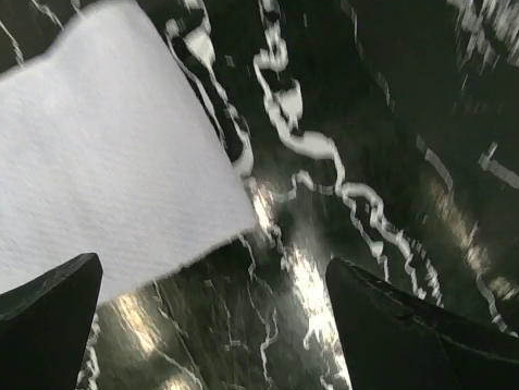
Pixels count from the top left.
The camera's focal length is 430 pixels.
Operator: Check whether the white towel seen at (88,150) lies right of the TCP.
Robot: No.
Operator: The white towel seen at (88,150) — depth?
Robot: 23.2 cm.
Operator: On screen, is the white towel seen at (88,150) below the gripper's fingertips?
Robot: No.
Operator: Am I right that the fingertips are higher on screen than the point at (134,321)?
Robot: Yes.
